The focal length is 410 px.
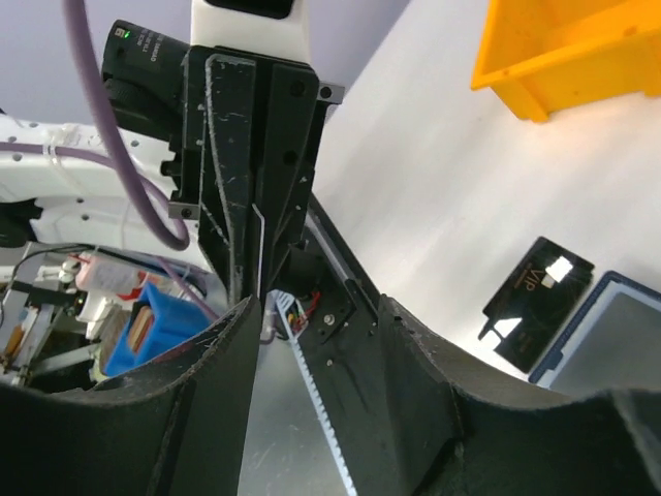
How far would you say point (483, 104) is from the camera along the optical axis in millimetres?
450

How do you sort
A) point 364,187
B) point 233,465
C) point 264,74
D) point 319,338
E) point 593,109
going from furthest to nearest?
point 364,187 > point 319,338 > point 593,109 > point 264,74 > point 233,465

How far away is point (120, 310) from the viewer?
1259mm

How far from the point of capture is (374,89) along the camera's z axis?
627mm

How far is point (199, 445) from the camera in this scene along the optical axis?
0.074 metres

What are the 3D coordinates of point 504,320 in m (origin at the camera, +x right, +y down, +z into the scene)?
(0.151, 0.060, 0.348)

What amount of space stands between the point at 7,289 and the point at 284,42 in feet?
2.367

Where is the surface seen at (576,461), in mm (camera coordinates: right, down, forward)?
(24, 21, 39)

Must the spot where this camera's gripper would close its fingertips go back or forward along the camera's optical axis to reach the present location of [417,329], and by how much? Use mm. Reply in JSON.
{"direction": "back", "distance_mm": 39}

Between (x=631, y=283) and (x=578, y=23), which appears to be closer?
(x=631, y=283)

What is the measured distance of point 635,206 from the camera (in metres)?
0.304

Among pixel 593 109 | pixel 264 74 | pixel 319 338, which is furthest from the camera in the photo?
pixel 319 338

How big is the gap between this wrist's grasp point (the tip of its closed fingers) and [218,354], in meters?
0.062

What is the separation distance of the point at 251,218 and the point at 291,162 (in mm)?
34

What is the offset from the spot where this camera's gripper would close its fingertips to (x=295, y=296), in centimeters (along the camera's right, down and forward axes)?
(-4.4, 4.1, 40.7)

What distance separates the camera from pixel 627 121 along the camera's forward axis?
1.079 feet

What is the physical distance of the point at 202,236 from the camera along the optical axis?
21.9 centimetres

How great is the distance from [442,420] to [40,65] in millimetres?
738

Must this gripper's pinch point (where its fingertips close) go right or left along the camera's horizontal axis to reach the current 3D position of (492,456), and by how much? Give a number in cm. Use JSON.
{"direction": "right", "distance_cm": 2.6}

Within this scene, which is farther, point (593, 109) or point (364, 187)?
point (364, 187)

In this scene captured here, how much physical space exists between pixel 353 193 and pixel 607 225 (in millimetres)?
328

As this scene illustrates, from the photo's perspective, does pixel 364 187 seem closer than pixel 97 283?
Yes

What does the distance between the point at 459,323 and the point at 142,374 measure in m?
0.345

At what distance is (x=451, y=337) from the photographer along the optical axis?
0.383 m

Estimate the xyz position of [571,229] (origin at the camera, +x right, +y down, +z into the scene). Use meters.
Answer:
(0.201, -0.018, 0.334)

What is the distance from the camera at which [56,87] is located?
60.1 cm

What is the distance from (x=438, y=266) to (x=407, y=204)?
0.327 ft
